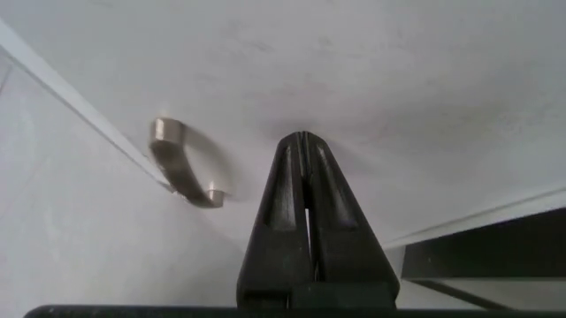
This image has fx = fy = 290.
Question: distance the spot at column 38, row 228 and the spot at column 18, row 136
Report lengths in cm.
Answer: 34.4 centimetres

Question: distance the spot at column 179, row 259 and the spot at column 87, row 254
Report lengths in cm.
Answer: 25.6 centimetres

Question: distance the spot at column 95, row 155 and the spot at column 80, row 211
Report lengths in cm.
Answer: 17.7 centimetres

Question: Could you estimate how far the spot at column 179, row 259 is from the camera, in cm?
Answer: 76.6 centimetres

